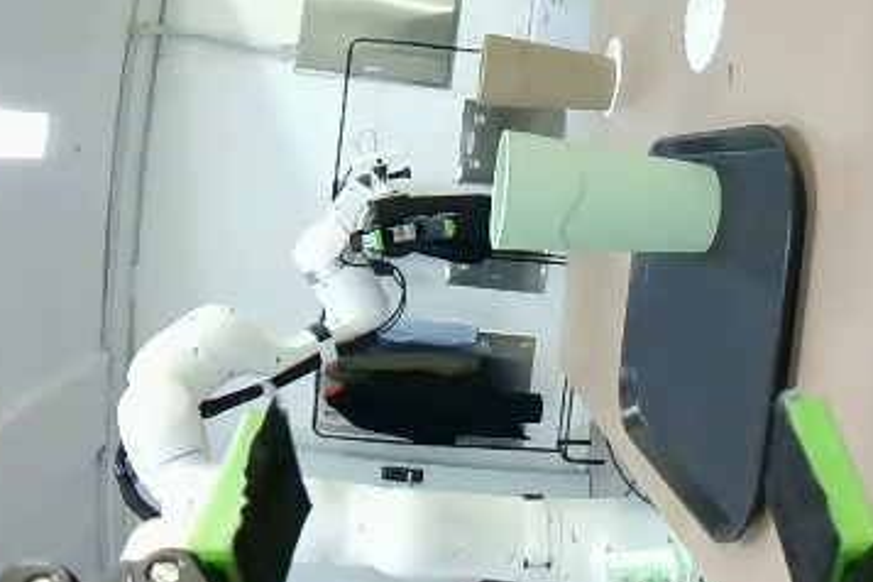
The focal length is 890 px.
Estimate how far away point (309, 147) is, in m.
4.334
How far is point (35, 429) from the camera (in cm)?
331.7
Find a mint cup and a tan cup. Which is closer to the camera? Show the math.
Mint cup: at (568, 199), depth ≈ 60.2 cm
Tan cup: at (536, 77), depth ≈ 101.1 cm
Compare the depths: 60.2 < 101.1
Closer: mint cup
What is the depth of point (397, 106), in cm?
435.3
